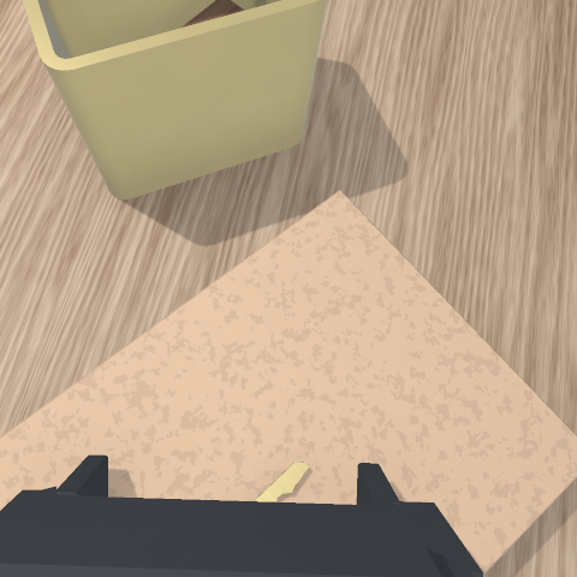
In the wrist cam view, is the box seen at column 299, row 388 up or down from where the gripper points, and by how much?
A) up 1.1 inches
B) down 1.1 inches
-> A
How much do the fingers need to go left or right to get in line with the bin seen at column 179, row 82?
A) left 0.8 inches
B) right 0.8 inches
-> A
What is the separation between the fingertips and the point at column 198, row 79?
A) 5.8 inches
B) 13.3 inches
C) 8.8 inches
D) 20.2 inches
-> A
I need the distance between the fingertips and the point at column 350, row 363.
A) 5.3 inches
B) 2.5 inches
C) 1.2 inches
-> B
